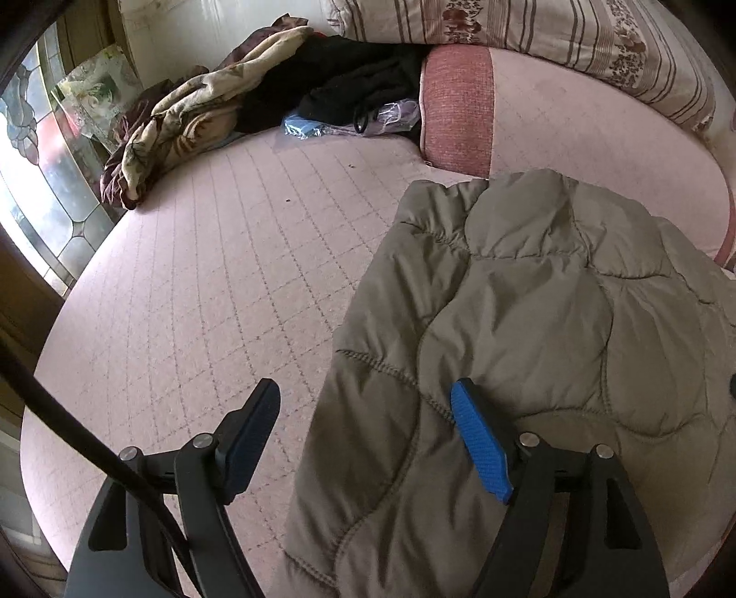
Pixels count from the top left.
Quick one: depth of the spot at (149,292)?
10.2 inches

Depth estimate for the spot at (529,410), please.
4.5 inches

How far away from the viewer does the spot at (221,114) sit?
15.4 inches

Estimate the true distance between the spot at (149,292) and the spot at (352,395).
11.3 inches

